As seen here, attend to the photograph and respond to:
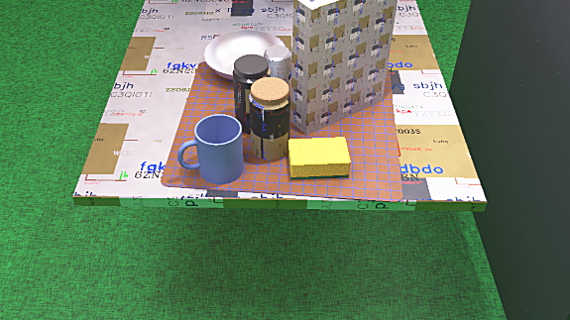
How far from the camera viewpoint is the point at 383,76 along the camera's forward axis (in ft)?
3.833

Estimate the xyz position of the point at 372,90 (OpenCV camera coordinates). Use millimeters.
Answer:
(175, -140, 1174)

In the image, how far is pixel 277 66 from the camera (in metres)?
1.103

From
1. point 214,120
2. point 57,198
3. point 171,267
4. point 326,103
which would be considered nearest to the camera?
point 214,120

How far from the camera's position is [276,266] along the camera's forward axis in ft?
5.477

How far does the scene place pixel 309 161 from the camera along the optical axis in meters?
1.023

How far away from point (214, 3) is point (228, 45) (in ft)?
0.846

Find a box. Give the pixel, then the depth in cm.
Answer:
(341, 48), 104.3 cm

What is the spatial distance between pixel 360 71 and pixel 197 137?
0.348 metres

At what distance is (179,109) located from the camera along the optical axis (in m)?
1.196

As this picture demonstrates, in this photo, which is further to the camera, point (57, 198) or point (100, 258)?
point (57, 198)

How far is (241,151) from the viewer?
1.021 m

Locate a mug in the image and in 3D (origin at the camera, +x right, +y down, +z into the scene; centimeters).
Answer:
[216,157], at (-11.8, -0.5, 98.9)

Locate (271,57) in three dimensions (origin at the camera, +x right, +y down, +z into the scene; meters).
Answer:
(-0.027, -0.195, 1.096)

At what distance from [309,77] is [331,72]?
5.1 centimetres

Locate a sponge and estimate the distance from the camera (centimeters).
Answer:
[318,159], 102.9 centimeters

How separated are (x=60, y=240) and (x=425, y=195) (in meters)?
1.172

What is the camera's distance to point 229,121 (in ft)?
3.383

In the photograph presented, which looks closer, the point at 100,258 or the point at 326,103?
the point at 326,103

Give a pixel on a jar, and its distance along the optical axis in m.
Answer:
(270, 118), 1.006 m

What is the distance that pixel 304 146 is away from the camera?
41.46 inches
